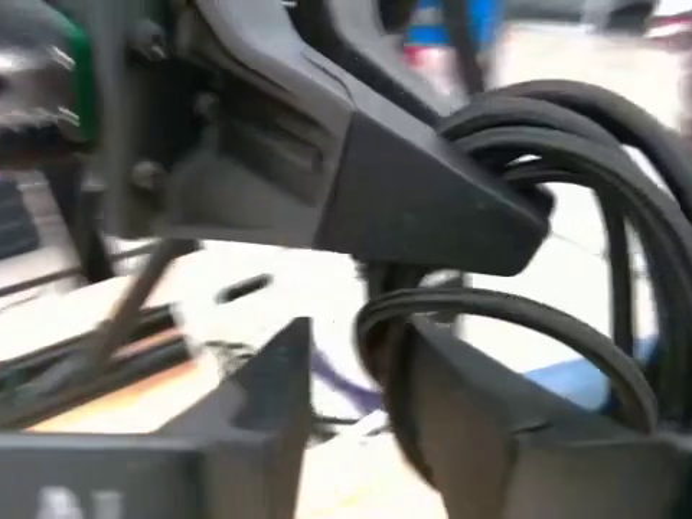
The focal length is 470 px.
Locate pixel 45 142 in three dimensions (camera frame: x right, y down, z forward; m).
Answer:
(-0.062, -0.024, 0.092)

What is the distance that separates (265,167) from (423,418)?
5.9 centimetres

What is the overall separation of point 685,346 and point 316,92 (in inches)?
3.23

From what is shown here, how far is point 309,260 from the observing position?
1.440ft

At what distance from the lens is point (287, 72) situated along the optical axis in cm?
7.9

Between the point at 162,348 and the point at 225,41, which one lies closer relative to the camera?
the point at 225,41

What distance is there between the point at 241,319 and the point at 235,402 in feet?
1.176

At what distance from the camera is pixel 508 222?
8.8cm

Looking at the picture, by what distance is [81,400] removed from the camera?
383 mm

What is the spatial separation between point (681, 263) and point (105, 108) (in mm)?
109

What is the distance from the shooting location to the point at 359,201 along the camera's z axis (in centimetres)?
8.6

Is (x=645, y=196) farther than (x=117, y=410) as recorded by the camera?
No

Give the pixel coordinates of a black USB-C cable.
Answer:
(620,265)

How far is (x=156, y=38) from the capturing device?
8.1 cm

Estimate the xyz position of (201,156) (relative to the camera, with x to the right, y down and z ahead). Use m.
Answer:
(-0.031, -0.022, 0.097)

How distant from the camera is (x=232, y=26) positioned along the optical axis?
0.081 metres

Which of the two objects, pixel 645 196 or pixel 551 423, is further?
pixel 645 196

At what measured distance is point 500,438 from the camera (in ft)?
0.209
